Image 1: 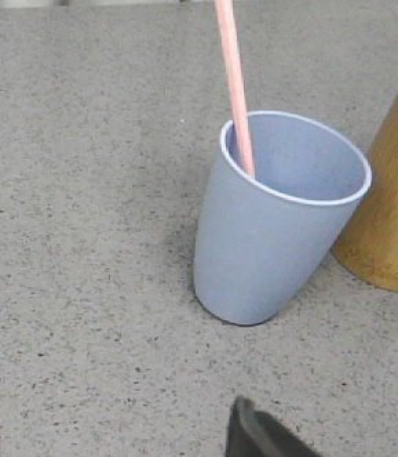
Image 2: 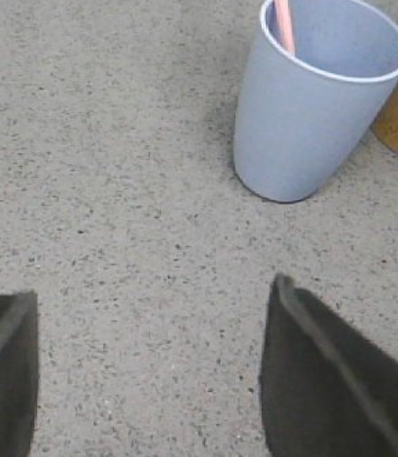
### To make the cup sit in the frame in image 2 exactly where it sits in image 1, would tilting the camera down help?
No

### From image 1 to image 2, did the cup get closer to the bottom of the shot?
No

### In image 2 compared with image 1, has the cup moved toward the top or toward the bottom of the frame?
Toward the top

